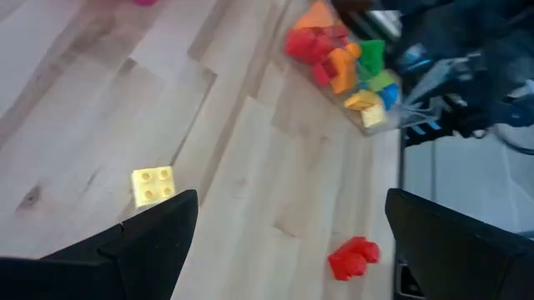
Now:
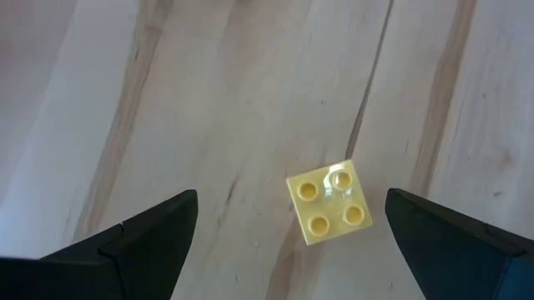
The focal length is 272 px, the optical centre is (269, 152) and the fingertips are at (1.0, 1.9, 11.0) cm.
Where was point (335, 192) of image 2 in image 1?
[160, 180]
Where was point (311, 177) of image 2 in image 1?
[148, 171]
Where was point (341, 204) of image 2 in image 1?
[162, 186]
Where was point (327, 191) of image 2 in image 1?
[156, 178]
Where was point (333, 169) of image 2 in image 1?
[161, 169]
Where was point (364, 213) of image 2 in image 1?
[172, 192]
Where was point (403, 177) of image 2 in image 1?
[197, 180]
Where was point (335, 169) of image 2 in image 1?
[162, 169]
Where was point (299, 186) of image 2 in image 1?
[141, 174]
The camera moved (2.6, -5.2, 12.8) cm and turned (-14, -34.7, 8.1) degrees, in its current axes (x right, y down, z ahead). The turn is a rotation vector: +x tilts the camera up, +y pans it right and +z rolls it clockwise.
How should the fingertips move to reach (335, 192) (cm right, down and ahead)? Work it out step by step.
In image 1: (160, 180)
Lens distortion: small
Without the rotation = (160, 180) rotated by (14, 34.7, -8.1) degrees = (331, 114)
Disparity in y = 114 - 192 = -78 px
Pixels from centre = 114 - 152 = -38 px
Depth = (focal length * move down - pixels from centre * move ahead) / disparity = (272 * (-5.2) - (-38) * 12.8) / (-78) = (-1414.4 - (-486.4)) / (-78) = -928 / (-78) = 11.9 cm
Right of the camera = (x - centre x) * depth / focal length = (335 - 269) * 11.9 / 272 = 2.9 cm
Down from the camera = (y - centre y) * depth / focal length = (192 - 152) * 11.9 / 272 = 1.8 cm
Offset = (right, down, depth) - fingertips = (2.9, 1.8, 11.9) - (1.0, 1.9, 11.0) = (1.9, -0.1, 0.9) cm
Between the fingers? maybe
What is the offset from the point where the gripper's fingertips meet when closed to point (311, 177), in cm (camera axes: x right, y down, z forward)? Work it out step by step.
In image 1: (148, 171)
Lens distortion: small
Without the rotation = (148, 171) rotated by (14, 34.7, -8.1) degrees = (319, 108)
Disparity in y = 108 - 177 = -69 px
Pixels from centre = 108 - 152 = -44 px
Depth = (focal length * move down - pixels from centre * move ahead) / disparity = (272 * (-5.2) - (-44) * 12.8) / (-69) = (-1414.4 - (-563.2)) / (-69) = -851.2 / (-69) = 12.3 cm
Right of the camera = (x - centre x) * depth / focal length = (311 - 269) * 12.3 / 272 = 1.9 cm
Down from the camera = (y - centre y) * depth / focal length = (177 - 152) * 12.3 / 272 = 1.1 cm
Offset = (right, down, depth) - fingertips = (1.9, 1.1, 12.3) - (1.0, 1.9, 11.0) = (0.9, -0.8, 1.3) cm
Between the fingers? no
